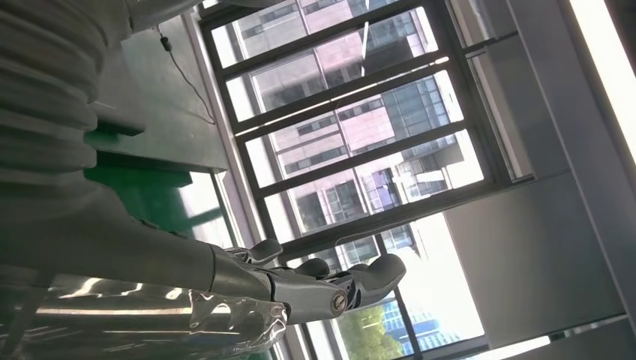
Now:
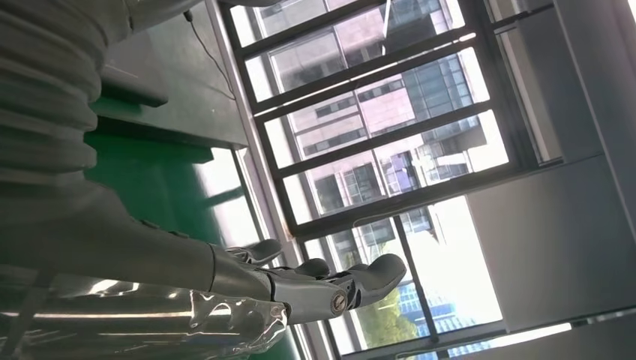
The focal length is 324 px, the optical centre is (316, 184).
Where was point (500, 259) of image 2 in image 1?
[480, 274]
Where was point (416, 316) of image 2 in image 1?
[401, 334]
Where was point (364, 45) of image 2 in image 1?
[344, 65]
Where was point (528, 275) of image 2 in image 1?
[507, 289]
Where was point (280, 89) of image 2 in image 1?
[262, 109]
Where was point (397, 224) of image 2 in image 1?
[378, 242]
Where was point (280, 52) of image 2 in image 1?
[261, 73]
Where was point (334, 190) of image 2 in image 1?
[317, 207]
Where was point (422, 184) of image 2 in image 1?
[403, 200]
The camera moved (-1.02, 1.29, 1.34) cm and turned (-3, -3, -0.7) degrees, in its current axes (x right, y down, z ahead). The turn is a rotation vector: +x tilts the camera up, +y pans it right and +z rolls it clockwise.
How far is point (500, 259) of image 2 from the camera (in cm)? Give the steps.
Match in image 1: (480, 274)
Lens distortion: small
With the camera's turn undone = (480, 274) rotated by (3, 3, 0.7) degrees = (498, 260)
Parallax in x = 498 − 500 = -2 px, too small to triangulate
Estimated depth ≈ 247.1 cm
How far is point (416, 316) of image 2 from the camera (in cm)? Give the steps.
Match in image 1: (401, 334)
Lens distortion: small
With the camera's turn undone = (401, 334) rotated by (3, 3, 0.7) degrees = (416, 317)
Parallax in y = 317 − 316 = 1 px, too small to triangulate
Estimated depth ≈ 280.8 cm
